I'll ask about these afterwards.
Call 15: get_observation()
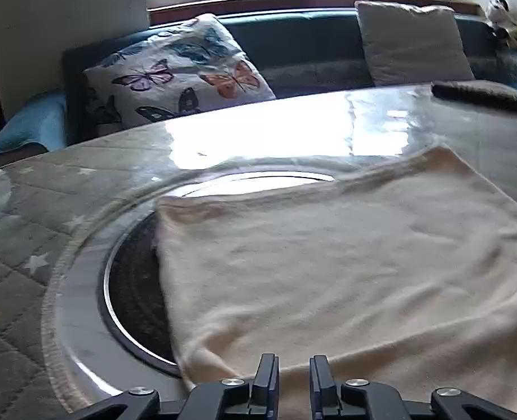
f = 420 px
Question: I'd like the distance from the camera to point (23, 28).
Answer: 158.1 centimeters

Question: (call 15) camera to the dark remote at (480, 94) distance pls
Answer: 59.4 centimeters

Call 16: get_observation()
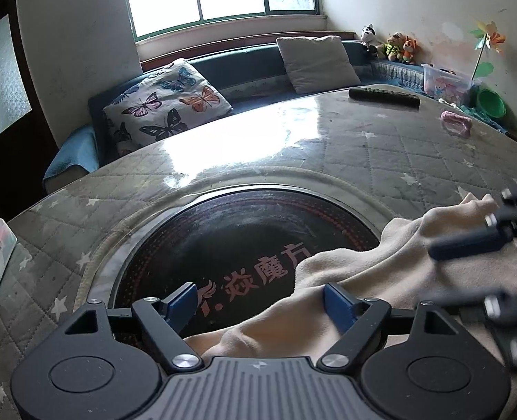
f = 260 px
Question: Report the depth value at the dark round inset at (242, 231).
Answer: 22.9 centimeters

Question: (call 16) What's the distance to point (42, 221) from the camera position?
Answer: 30.7 centimeters

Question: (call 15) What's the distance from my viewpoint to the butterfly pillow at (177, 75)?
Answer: 149.9 centimeters

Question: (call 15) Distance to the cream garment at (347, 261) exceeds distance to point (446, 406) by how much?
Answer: 19.5 centimeters

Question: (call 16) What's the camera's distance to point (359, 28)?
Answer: 196.4 centimeters

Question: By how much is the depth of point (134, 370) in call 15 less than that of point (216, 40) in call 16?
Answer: 181.4 centimeters

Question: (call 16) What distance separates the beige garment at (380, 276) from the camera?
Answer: 14.2 centimeters

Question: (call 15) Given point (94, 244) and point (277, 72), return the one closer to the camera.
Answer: point (94, 244)

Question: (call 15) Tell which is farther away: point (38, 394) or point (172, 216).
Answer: point (172, 216)

